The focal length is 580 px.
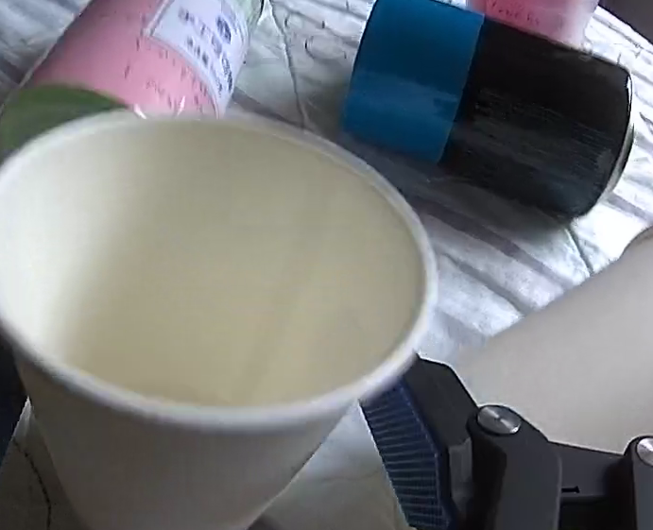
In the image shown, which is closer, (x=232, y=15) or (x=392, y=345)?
(x=392, y=345)

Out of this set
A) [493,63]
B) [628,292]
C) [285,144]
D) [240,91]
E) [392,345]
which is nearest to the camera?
[392,345]

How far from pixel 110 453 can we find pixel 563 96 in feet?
0.601

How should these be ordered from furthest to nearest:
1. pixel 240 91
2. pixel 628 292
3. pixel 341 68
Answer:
pixel 341 68 > pixel 240 91 > pixel 628 292

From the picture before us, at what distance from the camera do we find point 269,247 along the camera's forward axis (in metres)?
0.114

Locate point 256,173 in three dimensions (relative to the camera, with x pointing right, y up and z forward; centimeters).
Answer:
(-1.3, 1.7, 10.8)

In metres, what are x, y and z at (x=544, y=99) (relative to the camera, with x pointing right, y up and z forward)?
(0.080, 0.054, 0.192)

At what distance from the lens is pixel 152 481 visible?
0.268ft

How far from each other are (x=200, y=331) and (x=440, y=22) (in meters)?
0.142

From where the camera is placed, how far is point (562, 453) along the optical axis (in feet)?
0.284

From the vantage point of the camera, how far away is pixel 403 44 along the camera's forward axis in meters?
0.197

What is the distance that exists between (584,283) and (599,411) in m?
0.040

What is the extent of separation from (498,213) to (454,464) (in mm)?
154

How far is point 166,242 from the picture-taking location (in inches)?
4.50

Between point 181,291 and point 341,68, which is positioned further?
point 341,68

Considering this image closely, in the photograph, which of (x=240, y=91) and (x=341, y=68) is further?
(x=341, y=68)

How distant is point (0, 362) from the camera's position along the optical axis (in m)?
0.090

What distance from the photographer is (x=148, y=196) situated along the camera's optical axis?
10.8 cm

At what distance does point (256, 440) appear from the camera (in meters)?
0.072

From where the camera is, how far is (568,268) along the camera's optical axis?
207 millimetres

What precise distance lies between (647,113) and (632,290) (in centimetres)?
20.8

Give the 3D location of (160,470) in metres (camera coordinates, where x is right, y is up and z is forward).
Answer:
(-0.022, -0.030, 0.077)
